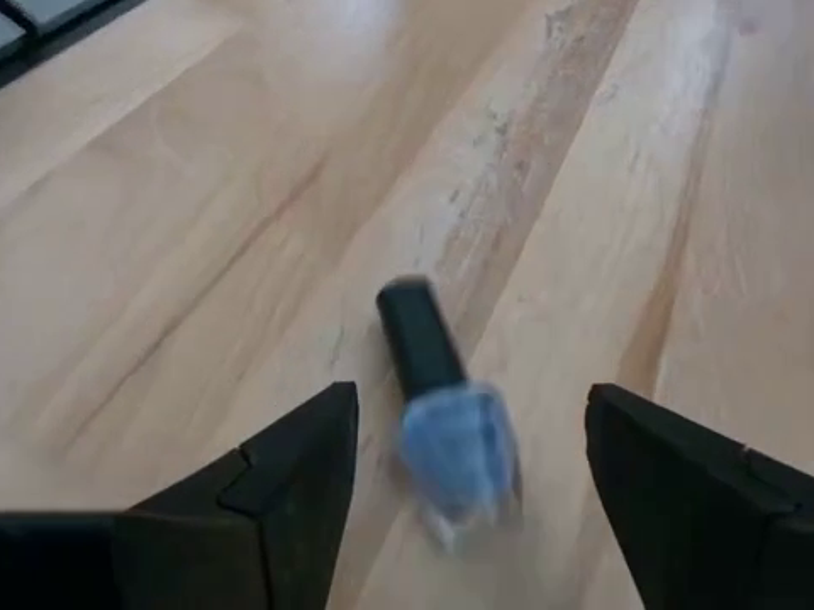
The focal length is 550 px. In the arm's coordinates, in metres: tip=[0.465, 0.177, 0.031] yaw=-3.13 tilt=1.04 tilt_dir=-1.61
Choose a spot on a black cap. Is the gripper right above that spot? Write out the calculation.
Black cap: at (421, 339)
Spot straight below the gripper: (460, 423)
Error right in the image ≈ -0.008 m
Error up in the image ≈ 0.024 m
Image right, in the arm's axes = (cos(yaw), sin(yaw)) = (cos(-3.13), sin(-3.13)) = (-1.000, -0.012)
Image up, in the arm's axes = (-sin(yaw), cos(yaw)) = (0.012, -1.000)
Move = error right * image right + error up * image up = -0.008 * (-1.000, -0.012) + 0.024 * (0.012, -1.000) = (0.008, -0.024) m
New position = tip + move = (0.465, 0.177) + (0.008, -0.024) = (0.473, 0.153) m
Length of the move = sqrt(0.008^2 + (-0.024)^2) = 0.025 m
Lined up (within 0.02 m)? 0.025 >= 0.02, so no
